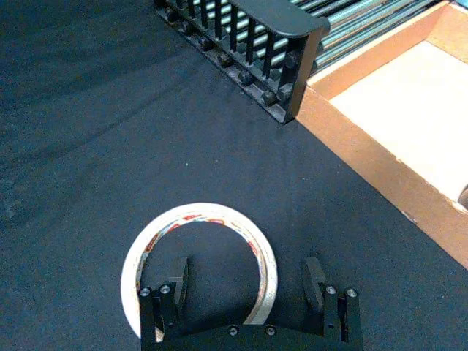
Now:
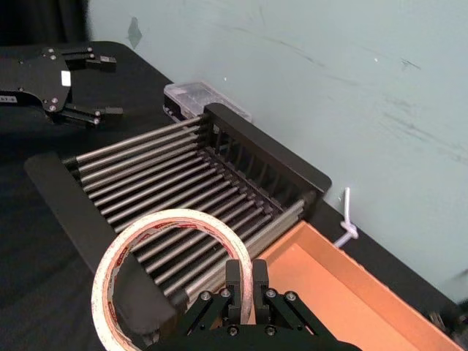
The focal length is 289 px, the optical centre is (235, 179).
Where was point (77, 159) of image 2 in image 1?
out of view
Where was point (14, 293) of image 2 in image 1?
[134, 69]
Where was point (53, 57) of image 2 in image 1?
out of view
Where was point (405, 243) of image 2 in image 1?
out of view
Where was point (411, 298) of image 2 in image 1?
out of view
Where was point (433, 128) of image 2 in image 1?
out of view
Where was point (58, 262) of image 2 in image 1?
[167, 48]
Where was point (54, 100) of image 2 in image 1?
out of view
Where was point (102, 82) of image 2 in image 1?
out of view
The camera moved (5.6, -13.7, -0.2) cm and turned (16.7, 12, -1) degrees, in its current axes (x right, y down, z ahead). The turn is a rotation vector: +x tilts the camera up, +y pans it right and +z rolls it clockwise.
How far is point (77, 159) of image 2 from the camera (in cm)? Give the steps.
Match in image 1: out of view, so can't triangulate
Depth by eye ≈ 31.2 cm
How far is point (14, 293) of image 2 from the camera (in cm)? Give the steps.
Match in image 1: (134, 69)
Lens distortion: small
Corrected for the turn = (134, 69) rotated by (-16.7, -12, 1) degrees = (71, 150)
Shift in y = 150 − 293 = -143 px
Pixels from centre = 150 − 179 = -29 px
Depth = (focal length × move down − pixels from centre × move ahead) / shift = (289 × (-13.7) − (-29) × (-0.2)) / (-143) = (-3959.3 − 5.8) / (-143) = -3965.1 / (-143) = 27.7 cm
